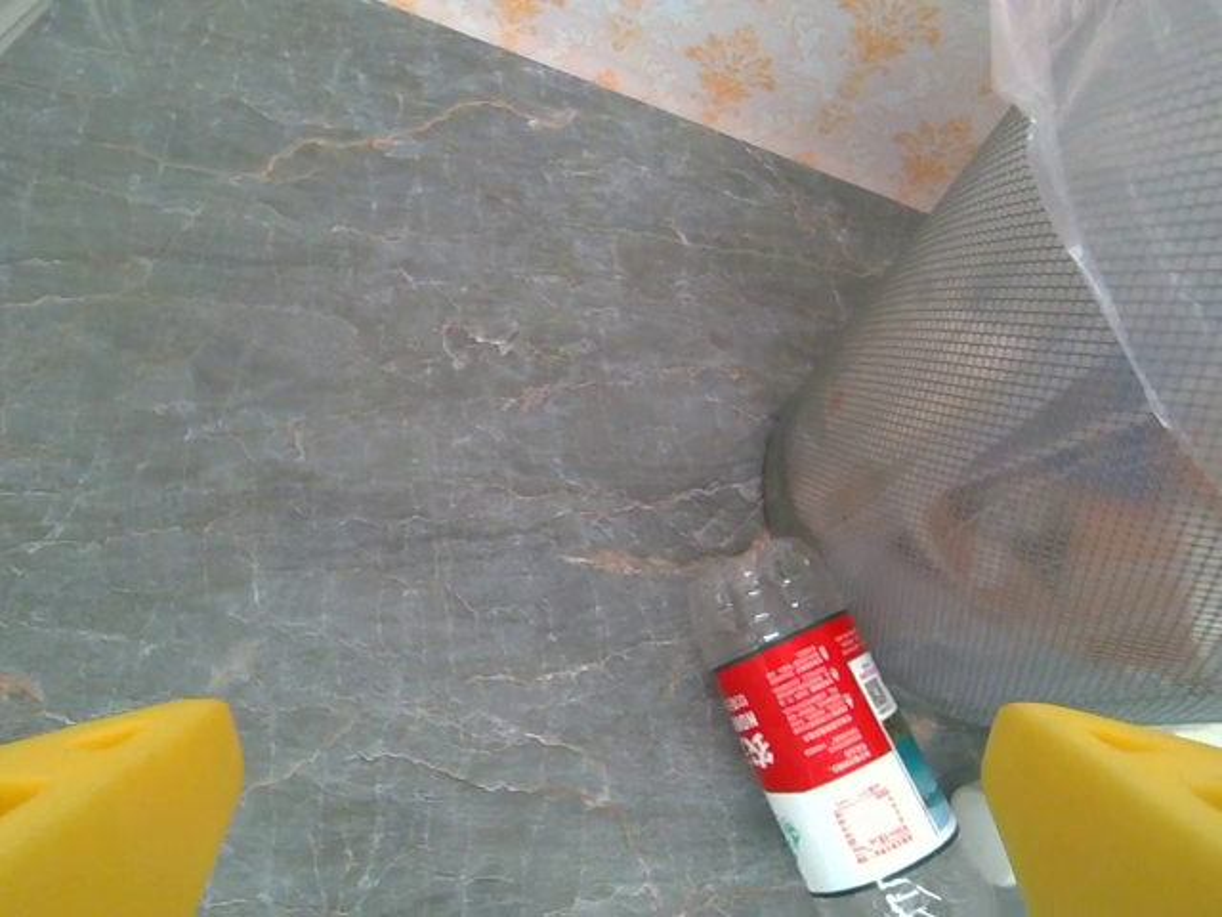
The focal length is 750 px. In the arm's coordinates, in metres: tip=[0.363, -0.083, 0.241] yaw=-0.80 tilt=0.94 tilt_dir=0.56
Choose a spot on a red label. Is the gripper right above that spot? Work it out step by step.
Red label: at (808, 726)
Spot straight below the gripper: (455, 800)
Error right in the image ≈ 0.124 m
Error up in the image ≈ 0.024 m
Image right, in the arm's axes = (cos(yaw), sin(yaw)) = (cos(-0.80), sin(-0.80)) = (0.697, -0.717)
Image up, in the arm's axes = (-sin(yaw), cos(yaw)) = (0.717, 0.697)
Move = error right × image right + error up × image up = 0.124 × (0.697, -0.717) + 0.024 × (0.717, 0.697) = (0.104, -0.072) m
Goal = tip + move = (0.363, -0.083) + (0.104, -0.072) = (0.467, -0.155) m
Length of the move = √(0.104² + (-0.072)²) = 0.126 m
Lined up (within 0.02 m)? 0.126 ≥ 0.02, so no
